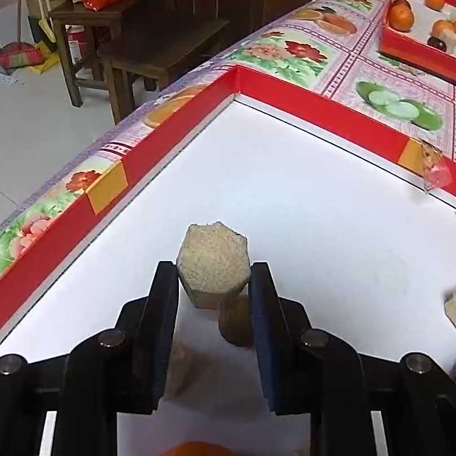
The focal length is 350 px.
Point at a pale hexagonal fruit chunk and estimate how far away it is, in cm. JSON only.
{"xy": [215, 267], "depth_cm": 11.3}
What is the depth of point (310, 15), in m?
0.37
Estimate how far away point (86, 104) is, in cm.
153.4
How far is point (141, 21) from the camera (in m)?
1.15
